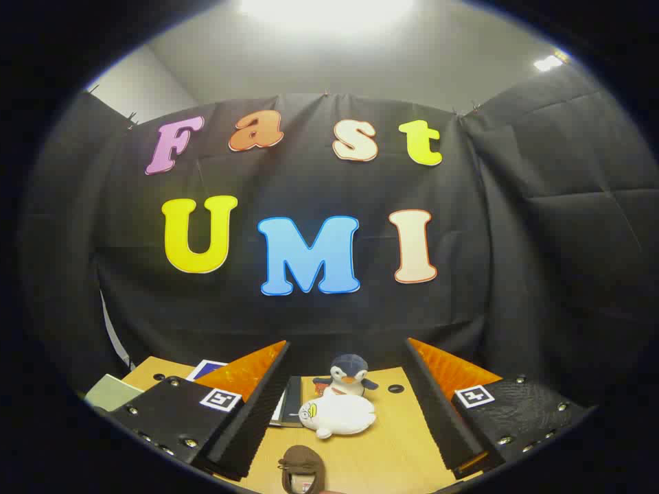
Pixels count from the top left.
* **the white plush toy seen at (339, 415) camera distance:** 37.3 cm.
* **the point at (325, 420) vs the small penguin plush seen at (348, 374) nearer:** The point at (325, 420).
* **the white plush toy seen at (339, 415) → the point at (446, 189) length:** 96.2 cm.
